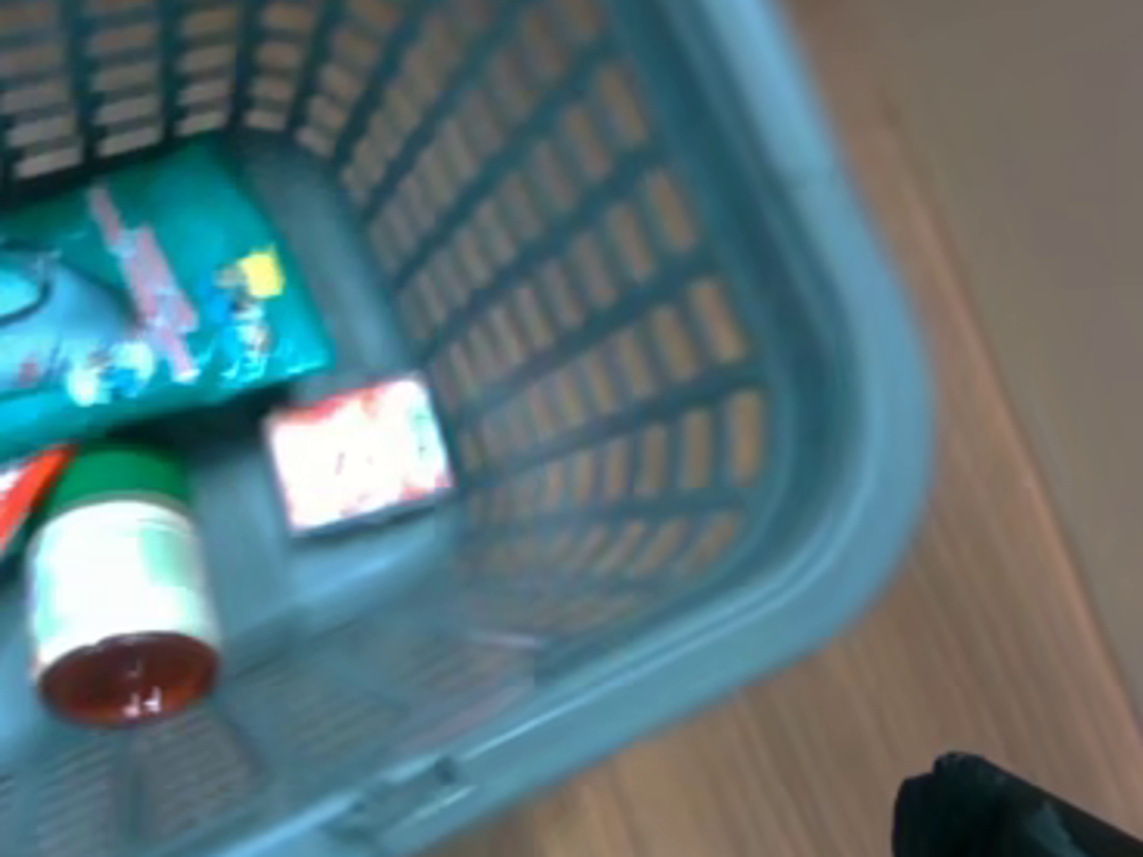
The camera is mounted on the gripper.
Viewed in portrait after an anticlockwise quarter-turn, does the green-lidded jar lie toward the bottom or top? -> Bottom.
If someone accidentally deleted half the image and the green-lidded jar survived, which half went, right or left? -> Right.
